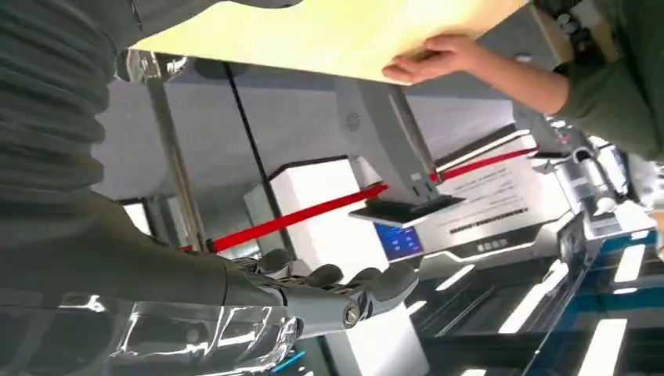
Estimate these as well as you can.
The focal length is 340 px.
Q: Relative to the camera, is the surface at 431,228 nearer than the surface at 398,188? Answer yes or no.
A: No
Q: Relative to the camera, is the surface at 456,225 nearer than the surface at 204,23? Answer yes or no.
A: No
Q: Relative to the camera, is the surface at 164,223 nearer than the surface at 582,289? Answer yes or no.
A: Yes
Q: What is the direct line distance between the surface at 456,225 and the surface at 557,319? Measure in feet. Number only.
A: 9.3
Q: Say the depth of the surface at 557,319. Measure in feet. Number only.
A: 10.8
